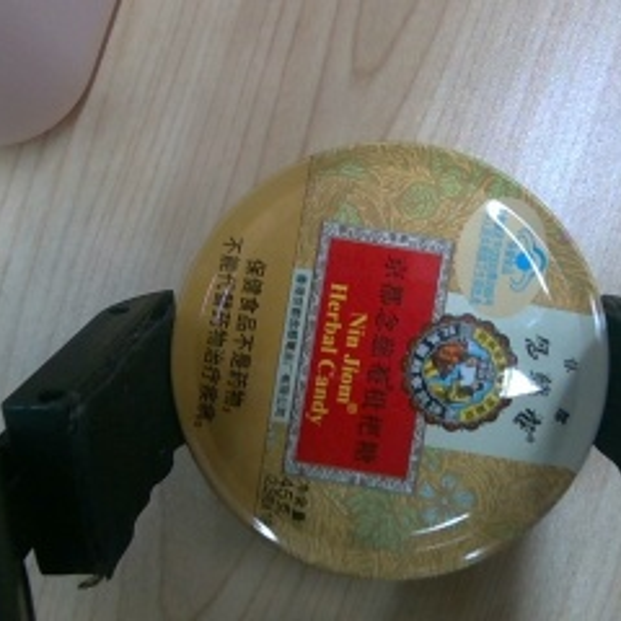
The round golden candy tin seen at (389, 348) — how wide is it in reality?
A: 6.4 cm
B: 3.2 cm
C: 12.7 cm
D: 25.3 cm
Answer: A: 6.4 cm
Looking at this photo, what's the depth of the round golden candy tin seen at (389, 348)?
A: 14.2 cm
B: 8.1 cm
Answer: B: 8.1 cm
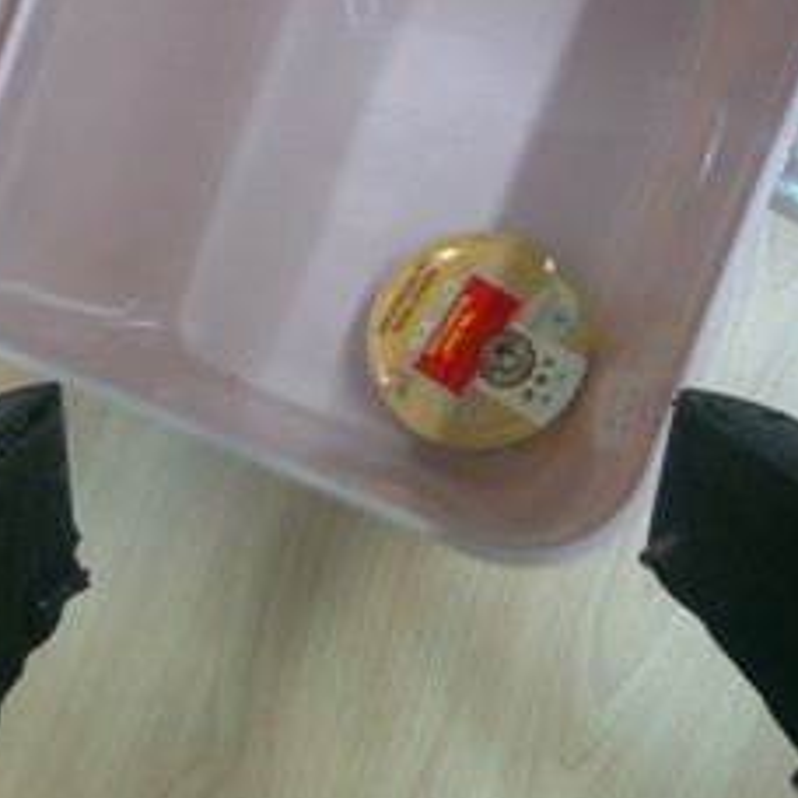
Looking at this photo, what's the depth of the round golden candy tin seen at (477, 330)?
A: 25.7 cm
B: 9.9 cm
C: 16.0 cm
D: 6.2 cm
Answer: A: 25.7 cm
